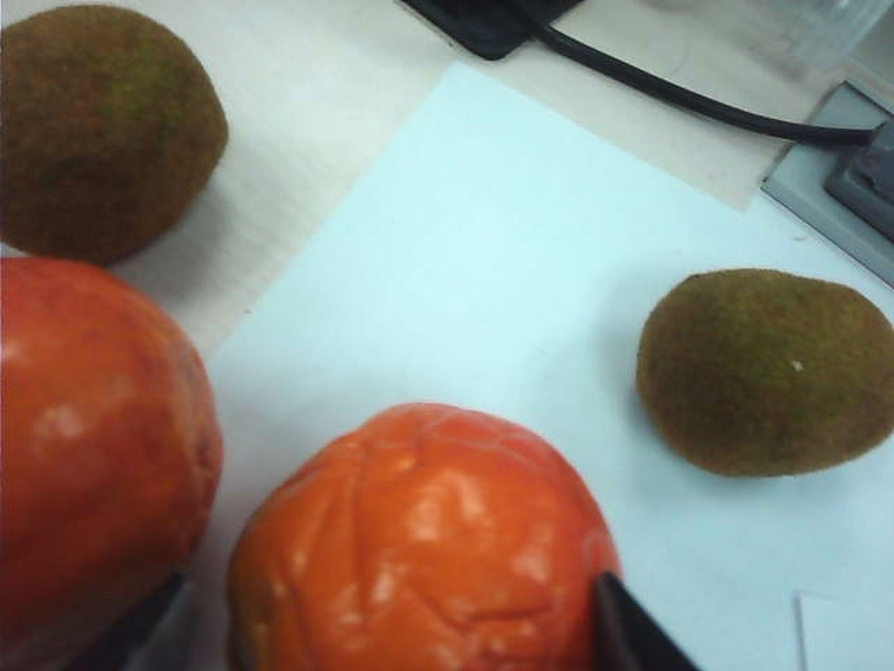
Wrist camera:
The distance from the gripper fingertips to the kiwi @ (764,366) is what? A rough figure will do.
about 11 centimeters
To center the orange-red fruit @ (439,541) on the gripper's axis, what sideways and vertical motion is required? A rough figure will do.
1 centimeter to the right and 1 centimeter up
